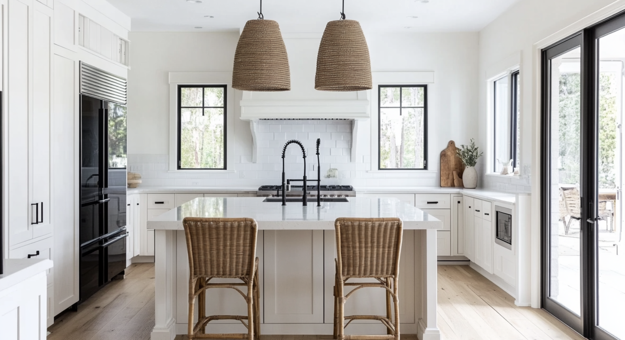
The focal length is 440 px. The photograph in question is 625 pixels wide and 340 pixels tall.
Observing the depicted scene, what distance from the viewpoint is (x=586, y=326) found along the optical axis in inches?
126

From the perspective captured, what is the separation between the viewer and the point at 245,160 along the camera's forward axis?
584 cm

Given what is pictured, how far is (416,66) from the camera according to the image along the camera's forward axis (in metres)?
5.80

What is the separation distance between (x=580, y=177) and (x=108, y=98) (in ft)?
13.9

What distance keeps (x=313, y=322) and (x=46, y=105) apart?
2600mm

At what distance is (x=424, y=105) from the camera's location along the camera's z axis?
5.89 meters

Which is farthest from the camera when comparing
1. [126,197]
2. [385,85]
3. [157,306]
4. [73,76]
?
[385,85]

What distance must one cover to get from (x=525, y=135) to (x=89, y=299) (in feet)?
14.6

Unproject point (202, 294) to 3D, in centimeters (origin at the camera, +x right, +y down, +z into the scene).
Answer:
(-74, 84, 295)

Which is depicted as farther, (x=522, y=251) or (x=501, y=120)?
(x=501, y=120)

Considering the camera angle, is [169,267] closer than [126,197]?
Yes

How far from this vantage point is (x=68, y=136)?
3.69 meters

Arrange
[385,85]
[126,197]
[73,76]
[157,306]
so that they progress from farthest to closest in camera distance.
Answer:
[385,85] → [126,197] → [73,76] → [157,306]

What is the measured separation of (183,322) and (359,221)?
5.16 ft

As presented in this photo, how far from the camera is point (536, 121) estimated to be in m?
3.95

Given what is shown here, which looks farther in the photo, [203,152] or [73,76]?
[203,152]

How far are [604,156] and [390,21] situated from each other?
2.98 metres

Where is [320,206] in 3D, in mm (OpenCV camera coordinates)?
(65, 287, 3471)

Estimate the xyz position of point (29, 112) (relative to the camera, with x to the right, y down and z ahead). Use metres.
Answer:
(-2.05, -0.41, 3.17)

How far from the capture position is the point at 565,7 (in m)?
3.52

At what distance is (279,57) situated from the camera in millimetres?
2801

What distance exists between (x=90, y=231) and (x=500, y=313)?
368 cm

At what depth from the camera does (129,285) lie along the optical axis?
453 centimetres
